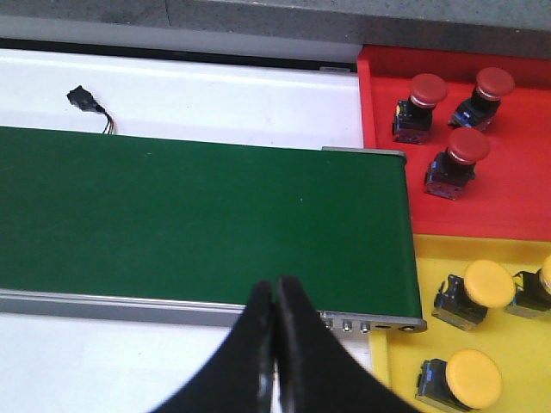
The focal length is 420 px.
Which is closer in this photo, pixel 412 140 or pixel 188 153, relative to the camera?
pixel 188 153

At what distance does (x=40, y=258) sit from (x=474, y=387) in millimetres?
327

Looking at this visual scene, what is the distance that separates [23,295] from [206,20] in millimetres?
324

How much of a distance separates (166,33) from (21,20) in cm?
17.0

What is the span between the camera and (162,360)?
1.161ft

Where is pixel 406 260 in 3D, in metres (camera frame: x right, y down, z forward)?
(0.103, 0.050, 0.339)

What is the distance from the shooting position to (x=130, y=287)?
320 mm

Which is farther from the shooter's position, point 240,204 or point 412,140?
point 412,140

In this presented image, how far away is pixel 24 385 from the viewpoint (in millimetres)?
338

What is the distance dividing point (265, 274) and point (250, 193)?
74 mm

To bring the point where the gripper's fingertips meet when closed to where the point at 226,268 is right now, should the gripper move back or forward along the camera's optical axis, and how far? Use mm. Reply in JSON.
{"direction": "forward", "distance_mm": 214}

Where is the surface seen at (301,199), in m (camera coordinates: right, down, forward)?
(0.020, 0.002, 0.364)

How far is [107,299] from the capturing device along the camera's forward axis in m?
0.317

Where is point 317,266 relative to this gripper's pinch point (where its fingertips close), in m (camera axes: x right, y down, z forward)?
(0.030, 0.023, 0.216)

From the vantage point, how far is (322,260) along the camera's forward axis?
337mm

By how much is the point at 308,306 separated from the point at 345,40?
0.437 m

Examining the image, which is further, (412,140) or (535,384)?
(412,140)

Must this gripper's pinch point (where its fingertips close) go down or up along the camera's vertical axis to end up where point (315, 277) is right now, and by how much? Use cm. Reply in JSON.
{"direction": "down", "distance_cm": 3.1}

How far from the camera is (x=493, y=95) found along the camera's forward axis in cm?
43.0

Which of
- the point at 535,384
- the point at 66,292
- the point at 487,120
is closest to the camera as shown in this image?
the point at 66,292

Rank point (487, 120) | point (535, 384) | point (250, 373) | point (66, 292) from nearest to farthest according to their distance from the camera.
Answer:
1. point (250, 373)
2. point (66, 292)
3. point (535, 384)
4. point (487, 120)

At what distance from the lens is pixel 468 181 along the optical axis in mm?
418

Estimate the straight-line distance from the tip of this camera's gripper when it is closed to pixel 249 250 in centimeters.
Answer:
22.3

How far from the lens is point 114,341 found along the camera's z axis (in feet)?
1.181

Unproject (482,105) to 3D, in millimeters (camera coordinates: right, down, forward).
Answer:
(215, -97, 447)

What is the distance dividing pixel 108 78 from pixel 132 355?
1.076 ft

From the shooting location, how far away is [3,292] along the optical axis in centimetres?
31.4
